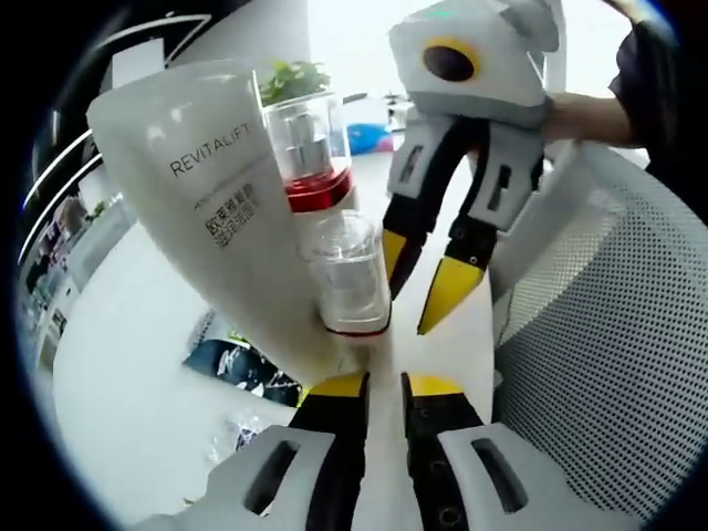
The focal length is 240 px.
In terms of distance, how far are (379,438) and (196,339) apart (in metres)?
0.201

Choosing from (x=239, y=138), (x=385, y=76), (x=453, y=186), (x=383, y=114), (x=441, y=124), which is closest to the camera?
(x=239, y=138)

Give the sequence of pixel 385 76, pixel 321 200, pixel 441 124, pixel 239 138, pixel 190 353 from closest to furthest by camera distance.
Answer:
pixel 239 138
pixel 321 200
pixel 441 124
pixel 190 353
pixel 385 76

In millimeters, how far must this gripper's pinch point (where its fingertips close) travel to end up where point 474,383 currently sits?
79

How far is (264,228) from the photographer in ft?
0.216

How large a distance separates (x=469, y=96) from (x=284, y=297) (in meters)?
0.121

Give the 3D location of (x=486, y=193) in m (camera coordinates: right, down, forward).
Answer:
(0.053, -0.039, 0.102)

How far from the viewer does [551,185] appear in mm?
159

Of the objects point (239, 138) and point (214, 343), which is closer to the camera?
point (239, 138)

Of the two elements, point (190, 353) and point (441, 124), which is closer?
point (441, 124)

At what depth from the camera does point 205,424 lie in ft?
0.403

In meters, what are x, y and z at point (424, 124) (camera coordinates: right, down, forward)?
(0.028, -0.089, 0.119)

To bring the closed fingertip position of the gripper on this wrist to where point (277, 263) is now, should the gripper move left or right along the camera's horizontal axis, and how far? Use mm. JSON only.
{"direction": "left", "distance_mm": 30}

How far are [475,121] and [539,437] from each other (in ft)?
0.689

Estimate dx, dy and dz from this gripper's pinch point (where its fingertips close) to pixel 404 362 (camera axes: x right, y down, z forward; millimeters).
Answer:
(22, 15, 39)

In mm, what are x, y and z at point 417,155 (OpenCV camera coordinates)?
(23, -68, 122)

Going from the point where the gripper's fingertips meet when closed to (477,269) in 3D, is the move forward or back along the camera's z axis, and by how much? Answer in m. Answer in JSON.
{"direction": "back", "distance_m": 0.021}

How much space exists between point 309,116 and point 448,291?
101mm

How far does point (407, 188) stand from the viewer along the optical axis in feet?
0.410

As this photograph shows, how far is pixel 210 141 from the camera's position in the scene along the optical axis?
4.1cm

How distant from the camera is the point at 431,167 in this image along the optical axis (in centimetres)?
12.0

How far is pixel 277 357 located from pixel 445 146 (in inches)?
5.41

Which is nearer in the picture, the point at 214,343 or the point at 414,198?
the point at 414,198

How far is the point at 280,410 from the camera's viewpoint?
0.138m

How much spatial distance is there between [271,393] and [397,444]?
0.098 metres

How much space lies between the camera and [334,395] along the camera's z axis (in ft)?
0.286

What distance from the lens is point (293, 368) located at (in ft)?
0.314
